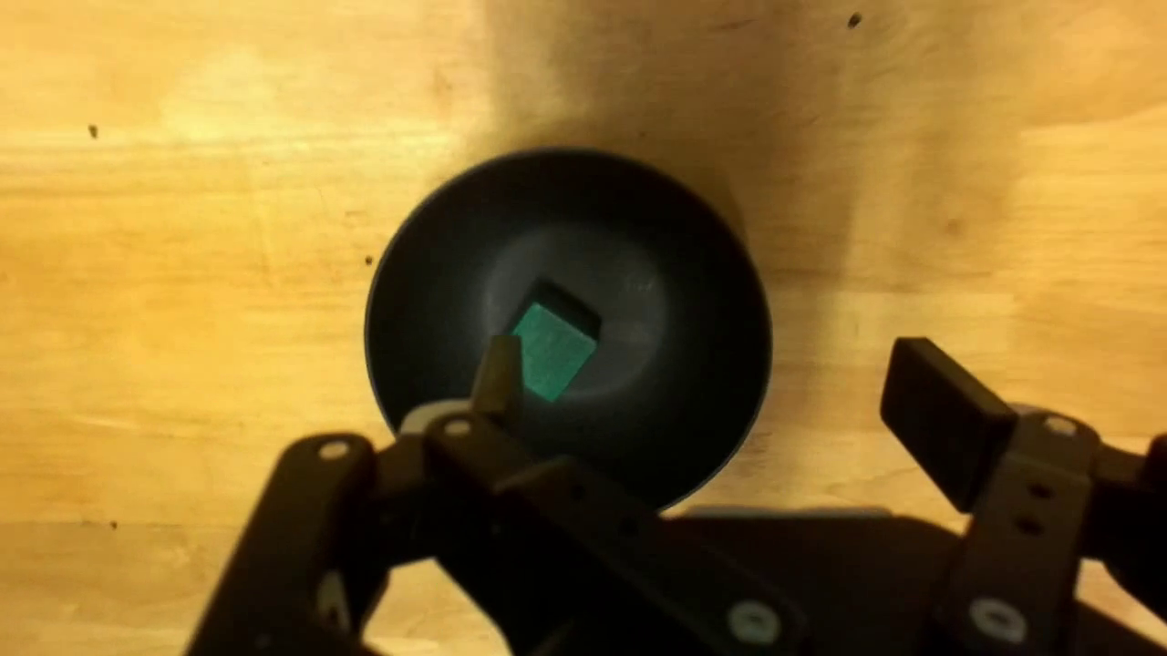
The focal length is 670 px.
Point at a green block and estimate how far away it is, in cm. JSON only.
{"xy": [557, 344], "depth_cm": 31.7}
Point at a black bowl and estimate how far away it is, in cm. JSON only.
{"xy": [561, 233], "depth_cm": 32.2}
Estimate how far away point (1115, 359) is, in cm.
32.3
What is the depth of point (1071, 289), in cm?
31.5
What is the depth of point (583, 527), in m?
0.083
